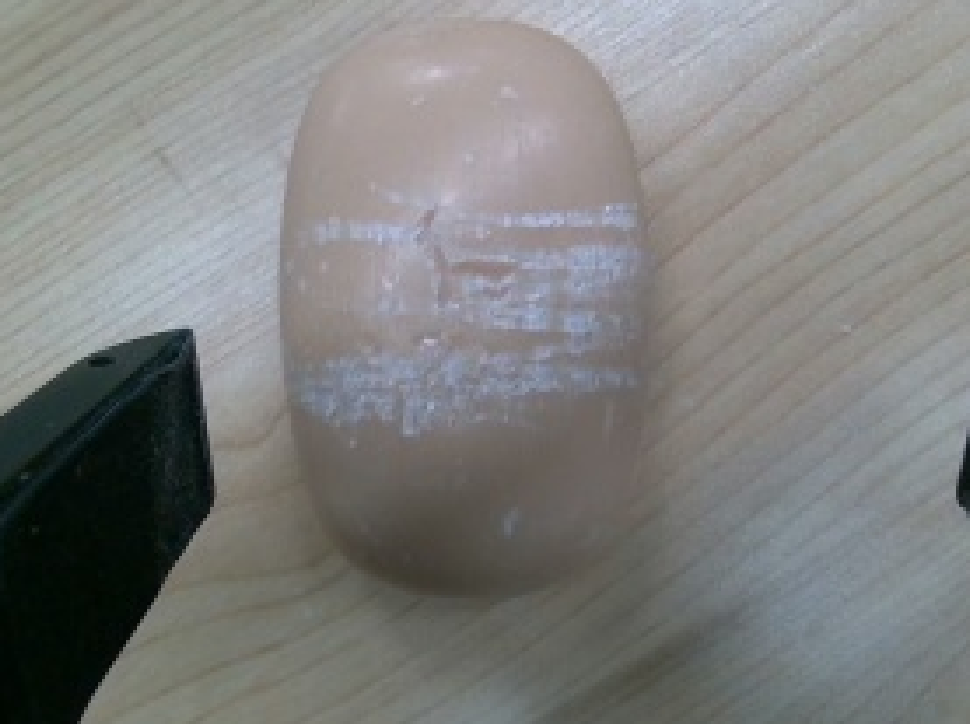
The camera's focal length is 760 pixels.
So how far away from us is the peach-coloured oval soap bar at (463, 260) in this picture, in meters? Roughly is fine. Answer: ~0.11 meters.
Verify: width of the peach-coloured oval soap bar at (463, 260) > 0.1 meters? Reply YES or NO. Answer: NO.
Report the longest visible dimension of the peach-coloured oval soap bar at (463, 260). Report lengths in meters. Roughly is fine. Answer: ~0.09 meters.
